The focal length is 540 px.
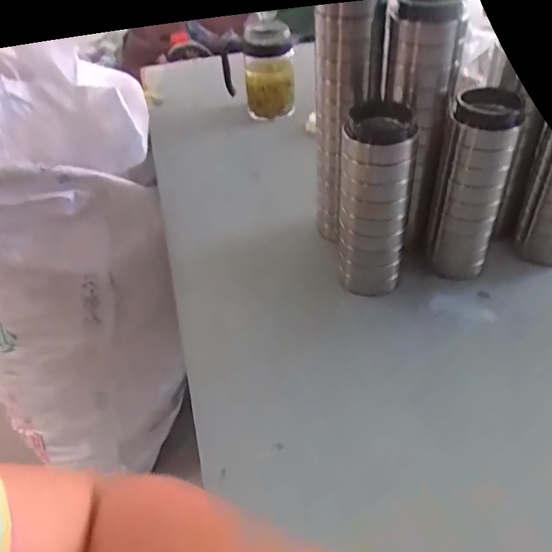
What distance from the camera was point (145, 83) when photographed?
0.960 metres

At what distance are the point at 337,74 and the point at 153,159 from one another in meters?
0.344

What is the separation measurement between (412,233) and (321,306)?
132 mm

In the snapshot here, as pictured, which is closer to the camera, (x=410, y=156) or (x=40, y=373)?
(x=410, y=156)

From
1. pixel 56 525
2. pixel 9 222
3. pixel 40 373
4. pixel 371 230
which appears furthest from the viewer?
pixel 40 373

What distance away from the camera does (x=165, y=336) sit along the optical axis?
939 millimetres

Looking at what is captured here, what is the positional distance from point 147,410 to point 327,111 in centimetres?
71.7

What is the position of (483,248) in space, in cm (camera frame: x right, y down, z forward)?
(21.8, -2.9, 56.5)

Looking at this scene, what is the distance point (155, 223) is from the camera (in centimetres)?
80.8

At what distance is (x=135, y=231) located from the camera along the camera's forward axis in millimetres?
805

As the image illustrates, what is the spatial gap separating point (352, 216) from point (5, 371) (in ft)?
2.538

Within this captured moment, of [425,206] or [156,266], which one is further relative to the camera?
[156,266]

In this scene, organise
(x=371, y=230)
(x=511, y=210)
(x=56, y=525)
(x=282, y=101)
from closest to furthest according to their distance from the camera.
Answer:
(x=56, y=525)
(x=371, y=230)
(x=511, y=210)
(x=282, y=101)

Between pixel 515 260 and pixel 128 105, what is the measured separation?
49.9 centimetres

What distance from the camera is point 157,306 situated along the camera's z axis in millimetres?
880

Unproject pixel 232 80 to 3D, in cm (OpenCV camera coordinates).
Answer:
(-7.0, -31.4, 86.2)

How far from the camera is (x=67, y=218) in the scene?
0.796 meters

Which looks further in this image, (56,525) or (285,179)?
(285,179)

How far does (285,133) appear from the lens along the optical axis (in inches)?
35.62

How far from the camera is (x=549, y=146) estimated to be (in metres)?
0.531

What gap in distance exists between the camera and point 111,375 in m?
0.950

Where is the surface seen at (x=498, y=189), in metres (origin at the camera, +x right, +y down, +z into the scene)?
(0.214, -0.084, 0.517)

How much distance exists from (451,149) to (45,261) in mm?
659
